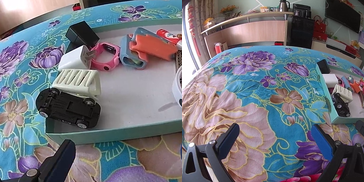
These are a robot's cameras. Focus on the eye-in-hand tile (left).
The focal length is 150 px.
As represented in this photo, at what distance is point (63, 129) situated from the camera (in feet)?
0.594

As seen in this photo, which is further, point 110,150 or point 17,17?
point 17,17

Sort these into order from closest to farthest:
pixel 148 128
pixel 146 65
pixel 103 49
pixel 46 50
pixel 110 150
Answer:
pixel 148 128 → pixel 110 150 → pixel 146 65 → pixel 103 49 → pixel 46 50

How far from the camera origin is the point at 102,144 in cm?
16.1

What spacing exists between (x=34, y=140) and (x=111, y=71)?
150 millimetres

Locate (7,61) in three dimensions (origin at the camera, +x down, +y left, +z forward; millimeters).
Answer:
(-88, 248, 390)

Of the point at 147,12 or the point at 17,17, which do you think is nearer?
the point at 147,12

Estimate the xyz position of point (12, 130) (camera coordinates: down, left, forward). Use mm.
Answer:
(59, 129, 212)

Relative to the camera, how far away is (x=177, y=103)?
5.84 inches

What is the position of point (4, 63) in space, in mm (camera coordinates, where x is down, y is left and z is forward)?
(-83, 258, 389)

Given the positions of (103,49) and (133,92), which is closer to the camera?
(133,92)

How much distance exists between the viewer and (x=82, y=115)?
161mm

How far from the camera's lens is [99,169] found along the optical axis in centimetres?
14.2

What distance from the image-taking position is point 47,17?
5.345ft

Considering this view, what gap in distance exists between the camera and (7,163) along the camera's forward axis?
176mm

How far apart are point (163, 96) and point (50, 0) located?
61.36 inches

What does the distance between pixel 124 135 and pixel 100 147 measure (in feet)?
0.109

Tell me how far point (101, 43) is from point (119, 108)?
0.438 ft

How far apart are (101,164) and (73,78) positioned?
0.099 m

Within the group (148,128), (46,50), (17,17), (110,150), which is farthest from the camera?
(17,17)

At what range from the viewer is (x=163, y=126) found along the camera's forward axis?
12.7 cm

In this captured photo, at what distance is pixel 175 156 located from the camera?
0.123 m

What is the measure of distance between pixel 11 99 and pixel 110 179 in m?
0.231
